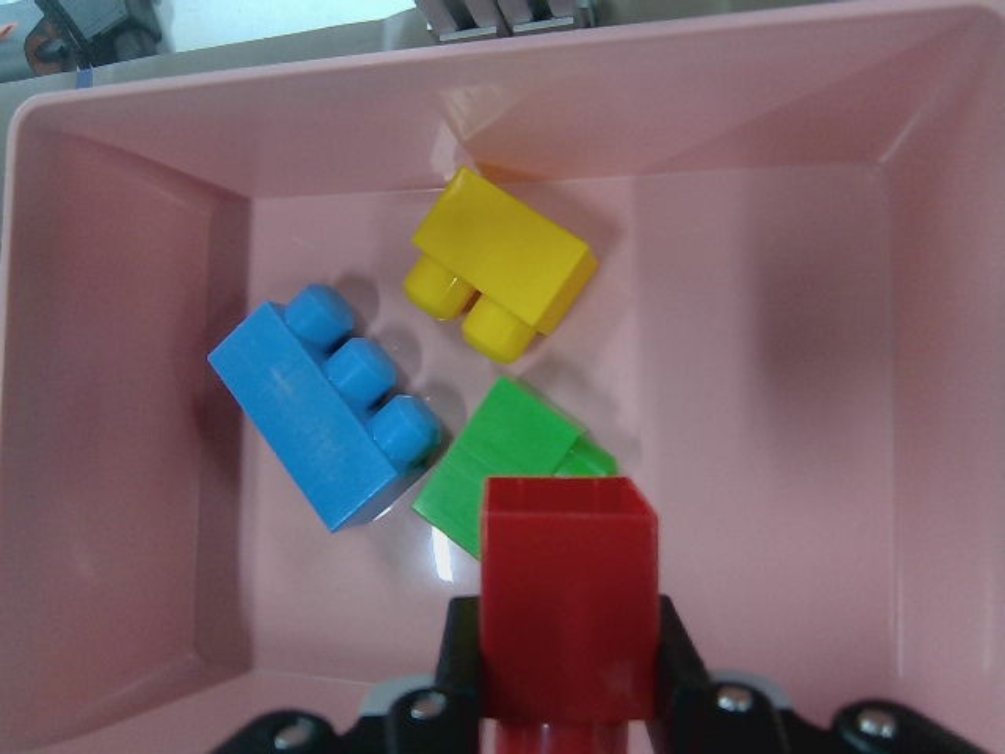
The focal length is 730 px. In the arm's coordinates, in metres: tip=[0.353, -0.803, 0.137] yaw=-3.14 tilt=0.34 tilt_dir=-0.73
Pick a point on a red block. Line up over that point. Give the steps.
Red block: at (570, 589)
Going straight down, the gripper lands at: (625, 557)
Gap right in the picture: about 0.008 m (measured in the arm's xy plane; from this camera angle, the point appears left of the landing spot)
Gap up in the picture: about 0.016 m (measured in the arm's xy plane; from this camera angle, the point appears below the landing spot)
Picture right, in the arm's axes = (cos(yaw), sin(yaw)) = (cos(-3.14), sin(-3.14)) = (-1.000, -0.002)
Picture up, in the arm's axes = (-sin(yaw), cos(yaw)) = (0.002, -1.000)
Move = gap right * picture right + gap up * picture up = 0.008 * (-1.000, -0.002) + 0.016 * (0.002, -1.000) = (-0.008, -0.016) m
Goal = tip + move = (0.353, -0.803) + (-0.008, -0.016) = (0.345, -0.819) m
Length of the move = sqrt((-0.008)^2 + (-0.016)^2) = 0.018 m
Lined up before the move (within 0.02 m)? 0.018 < 0.02, so yes
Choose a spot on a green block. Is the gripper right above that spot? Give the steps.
Green block: at (514, 435)
Going straight down, the gripper lands at: (625, 557)
Gap right in the picture: about -0.036 m
Gap up in the picture: about 0.049 m
Picture right, in the arm's axes = (cos(yaw), sin(yaw)) = (cos(-3.14), sin(-3.14)) = (-1.000, -0.002)
Picture up, in the arm's axes = (-sin(yaw), cos(yaw)) = (0.002, -1.000)
Move = gap right * picture right + gap up * picture up = -0.036 * (-1.000, -0.002) + 0.049 * (0.002, -1.000) = (0.036, -0.049) m
Goal = tip + move = (0.353, -0.803) + (0.036, -0.049) = (0.389, -0.852) m
Length of the move = sqrt(0.036^2 + (-0.049)^2) = 0.061 m
Lined up (within 0.02 m)? 0.061 >= 0.02, so no
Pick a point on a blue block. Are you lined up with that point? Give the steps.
Blue block: at (308, 385)
Going straight down, the gripper lands at: (625, 557)
Gap right in the picture: about -0.119 m
Gap up in the picture: about 0.071 m
Picture right, in the arm's axes = (cos(yaw), sin(yaw)) = (cos(-3.14), sin(-3.14)) = (-1.000, -0.002)
Picture up, in the arm's axes = (-sin(yaw), cos(yaw)) = (0.002, -1.000)
Move = gap right * picture right + gap up * picture up = -0.119 * (-1.000, -0.002) + 0.071 * (0.002, -1.000) = (0.119, -0.071) m
Goal = tip + move = (0.353, -0.803) + (0.119, -0.071) = (0.472, -0.874) m
Length of the move = sqrt(0.119^2 + (-0.071)^2) = 0.139 m
Lined up (within 0.02 m)? 0.139 >= 0.02, so no
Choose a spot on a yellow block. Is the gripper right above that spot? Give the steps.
Yellow block: at (487, 244)
Going straight down, the gripper lands at: (625, 557)
Gap right in the picture: about -0.043 m
Gap up in the picture: about 0.122 m
Picture right, in the arm's axes = (cos(yaw), sin(yaw)) = (cos(-3.14), sin(-3.14)) = (-1.000, -0.002)
Picture up, in the arm's axes = (-sin(yaw), cos(yaw)) = (0.002, -1.000)
Move = gap right * picture right + gap up * picture up = -0.043 * (-1.000, -0.002) + 0.122 * (0.002, -1.000) = (0.043, -0.122) m
Goal = tip + move = (0.353, -0.803) + (0.043, -0.122) = (0.396, -0.925) m
Length of the move = sqrt(0.043^2 + (-0.122)^2) = 0.129 m
Lined up (within 0.02 m)? 0.129 >= 0.02, so no
